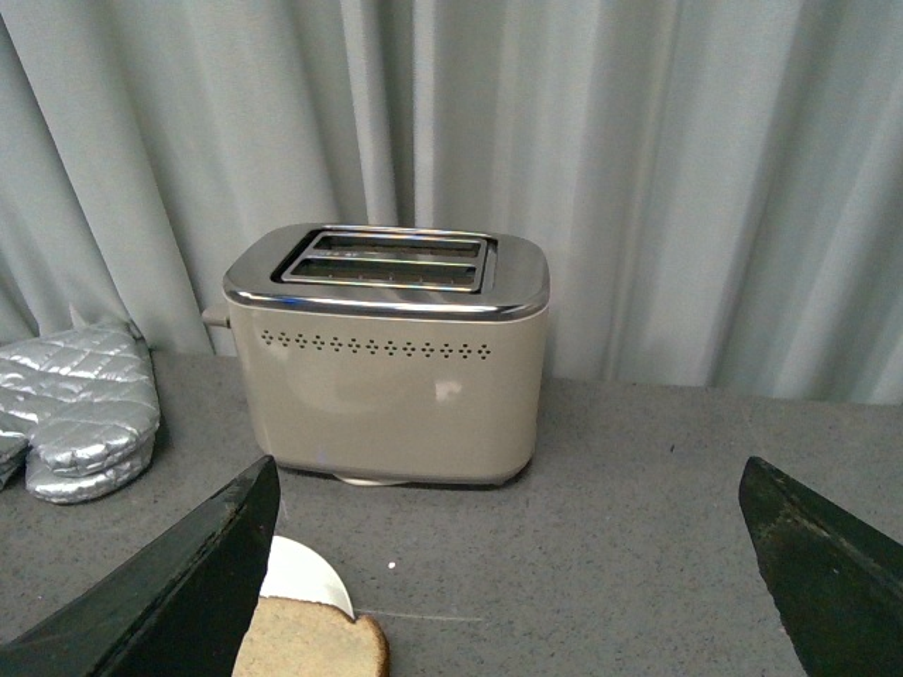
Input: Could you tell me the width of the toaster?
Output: 23 cm
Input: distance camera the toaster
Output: 40 cm
